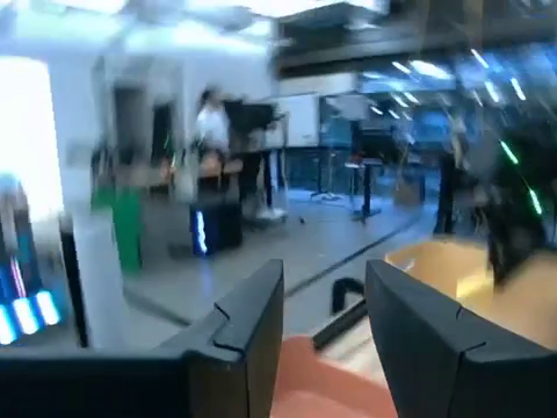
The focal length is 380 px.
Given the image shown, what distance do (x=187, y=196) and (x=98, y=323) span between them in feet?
9.643

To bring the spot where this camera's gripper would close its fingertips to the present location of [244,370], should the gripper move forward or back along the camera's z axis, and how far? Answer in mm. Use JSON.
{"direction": "back", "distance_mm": 56}

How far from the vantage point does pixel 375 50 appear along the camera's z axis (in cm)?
419.7

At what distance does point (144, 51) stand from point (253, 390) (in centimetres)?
433.4

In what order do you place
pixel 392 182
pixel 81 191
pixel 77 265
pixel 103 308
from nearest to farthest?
1. pixel 77 265
2. pixel 103 308
3. pixel 81 191
4. pixel 392 182

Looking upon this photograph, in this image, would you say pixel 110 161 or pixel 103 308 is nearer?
pixel 103 308

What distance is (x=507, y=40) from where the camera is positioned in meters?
3.574

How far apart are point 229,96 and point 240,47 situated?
0.610 m

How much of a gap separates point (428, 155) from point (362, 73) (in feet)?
3.985

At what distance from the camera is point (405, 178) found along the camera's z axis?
4478 millimetres

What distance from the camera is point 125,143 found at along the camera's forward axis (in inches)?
149.53

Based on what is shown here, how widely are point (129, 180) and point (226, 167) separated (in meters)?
1.037

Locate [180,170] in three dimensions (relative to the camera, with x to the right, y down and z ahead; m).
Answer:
(-1.054, -0.418, 4.100)

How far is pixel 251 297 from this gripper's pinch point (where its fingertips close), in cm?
3.7

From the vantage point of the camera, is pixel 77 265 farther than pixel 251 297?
Yes

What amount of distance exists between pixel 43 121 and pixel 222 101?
1691mm

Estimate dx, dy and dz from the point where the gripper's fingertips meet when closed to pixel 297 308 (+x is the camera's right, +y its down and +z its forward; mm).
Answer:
(122, 676, 2518)

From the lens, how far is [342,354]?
569 mm

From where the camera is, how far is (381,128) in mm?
4442

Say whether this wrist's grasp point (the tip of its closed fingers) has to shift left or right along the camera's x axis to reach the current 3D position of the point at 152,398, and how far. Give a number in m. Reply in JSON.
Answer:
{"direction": "left", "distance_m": 0.026}

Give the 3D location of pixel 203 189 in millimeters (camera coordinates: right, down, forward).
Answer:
(-830, -212, 4231)

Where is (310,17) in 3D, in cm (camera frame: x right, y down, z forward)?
(37.2, -220.9, 433.8)

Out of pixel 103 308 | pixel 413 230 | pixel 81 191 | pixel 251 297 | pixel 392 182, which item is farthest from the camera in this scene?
pixel 392 182

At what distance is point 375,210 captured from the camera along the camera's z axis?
4959 mm

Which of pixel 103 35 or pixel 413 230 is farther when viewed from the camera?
pixel 413 230

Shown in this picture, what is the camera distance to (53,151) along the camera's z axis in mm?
3367

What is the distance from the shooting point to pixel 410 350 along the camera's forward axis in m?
0.076
